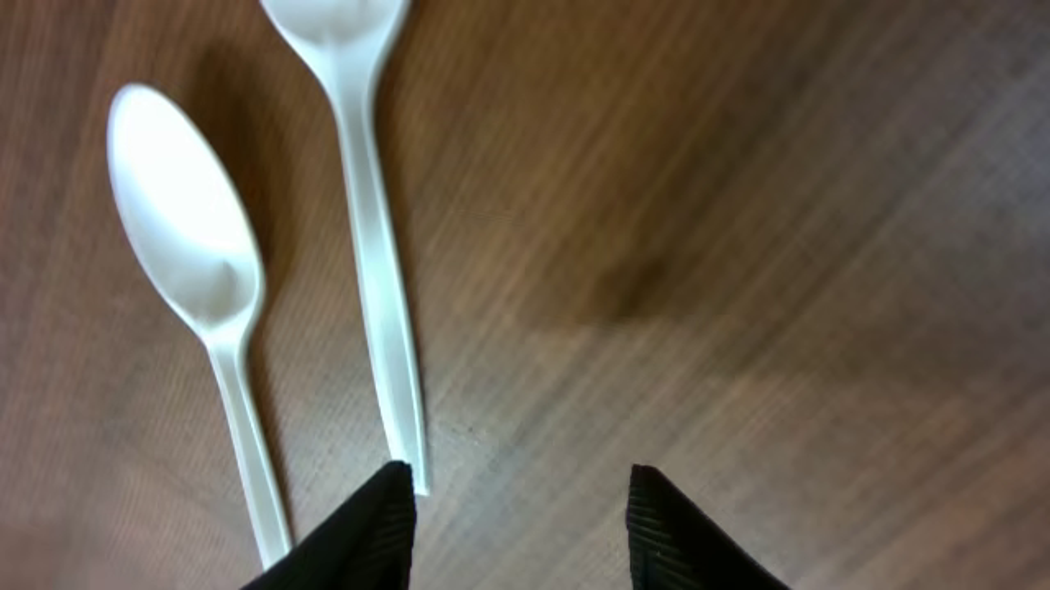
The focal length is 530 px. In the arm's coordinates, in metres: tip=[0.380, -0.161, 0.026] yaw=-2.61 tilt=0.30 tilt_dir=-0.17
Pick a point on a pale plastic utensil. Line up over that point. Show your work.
Pale plastic utensil: at (184, 218)
Spot straight below the gripper: (554, 401)
Gap right in the picture ≈ -0.096 m
Gap up in the picture ≈ 0.042 m
Picture right, in the arm's axes = (cos(yaw), sin(yaw)) = (cos(-2.61), sin(-2.61)) = (-0.862, -0.507)
Picture up, in the arm's axes = (-sin(yaw), cos(yaw)) = (0.507, -0.862)
Move = gap right · picture right + gap up · picture up = -0.096 · (-0.862, -0.507) + 0.042 · (0.507, -0.862) = (0.104, 0.012) m
Goal = tip + move = (0.380, -0.161) + (0.104, 0.012) = (0.484, -0.149) m
Distance to move = √(0.104² + 0.012²) = 0.105 m
Lined up before moving (within 0.02 m)? 0.105 ≥ 0.02, so no
